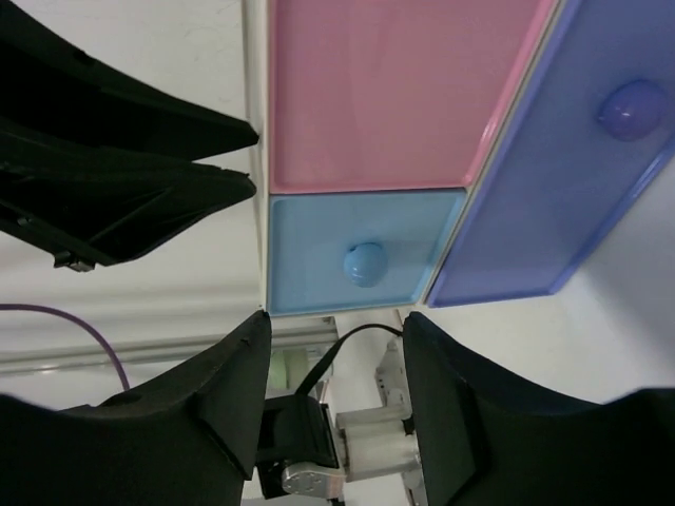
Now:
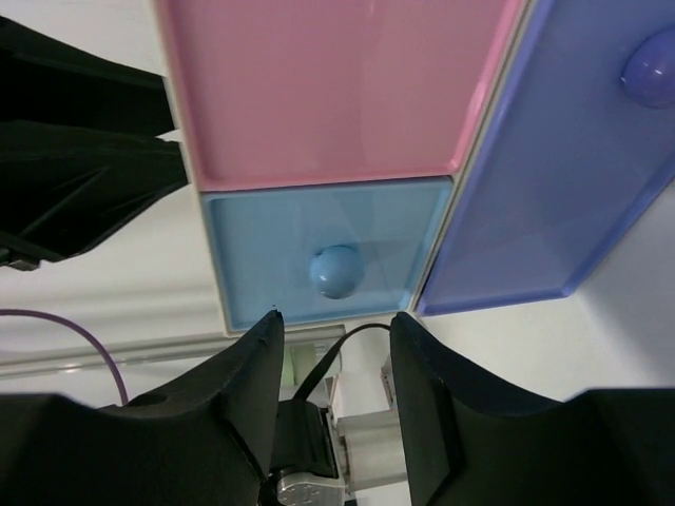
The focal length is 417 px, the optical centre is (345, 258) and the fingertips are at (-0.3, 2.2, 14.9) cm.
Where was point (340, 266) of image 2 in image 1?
[368, 260]
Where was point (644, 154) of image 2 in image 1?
[618, 175]
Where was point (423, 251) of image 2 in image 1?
[437, 249]
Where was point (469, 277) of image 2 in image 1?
[474, 273]
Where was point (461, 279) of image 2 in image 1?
[467, 275]
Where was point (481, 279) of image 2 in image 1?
[483, 276]
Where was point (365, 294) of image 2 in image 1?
[386, 285]
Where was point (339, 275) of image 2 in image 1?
[367, 268]
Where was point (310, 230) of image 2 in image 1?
[347, 229]
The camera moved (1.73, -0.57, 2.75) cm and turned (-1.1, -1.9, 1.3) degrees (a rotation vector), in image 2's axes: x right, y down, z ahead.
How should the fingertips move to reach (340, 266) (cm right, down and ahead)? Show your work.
Match in image 1: (368, 260)
Lens distortion: small
Corrected for the turn = (368, 260) rotated by (1.1, 1.9, -1.3) degrees = (382, 251)
Disparity in x = 382 - 340 = 42 px
Pixels from centre = 382 - 345 = 37 px
Depth = (focal length · move right - pixels from centre · move ahead) / disparity = (417 · 1.73 - 37 · 2.75) / 42 = (721.41 - 101.75) / 42 = 619.66 / 42 = 14.8 cm
Right of the camera = (x - centre x) · depth / focal length = (340 - 345) · 14.8 / 417 = -0.2 cm
Down from the camera = (y - centre y) · depth / focal length = (266 - 258) · 14.8 / 417 = 0.3 cm
Offset = (right, down, depth) - fingertips = (-0.2, 0.3, 14.8) - (-0.3, 2.2, 14.9) = (0.1, -1.9, -0.1) cm
If I closed now, would that point be between the fingertips? maybe
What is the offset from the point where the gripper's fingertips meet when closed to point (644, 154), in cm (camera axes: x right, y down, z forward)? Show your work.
Match in image 1: (618, 175)
Lens distortion: small
Corrected for the turn = (618, 175) rotated by (1.1, 1.9, -1.3) degrees = (637, 158)
Disparity in x = 637 - 644 = -7 px, too small to triangulate
Depth ≈ 13.2 cm
Right of the camera = (x - centre x) · depth / focal length = (644 - 345) · 13.2 / 417 = 9.5 cm
Down from the camera = (y - centre y) · depth / focal length = (154 - 258) · 13.2 / 417 = -3.3 cm
Offset = (right, down, depth) - fingertips = (9.5, -3.3, 13.2) - (-0.3, 2.2, 14.9) = (9.8, -5.5, -1.7) cm
If I closed now, would that point be between the fingertips? no
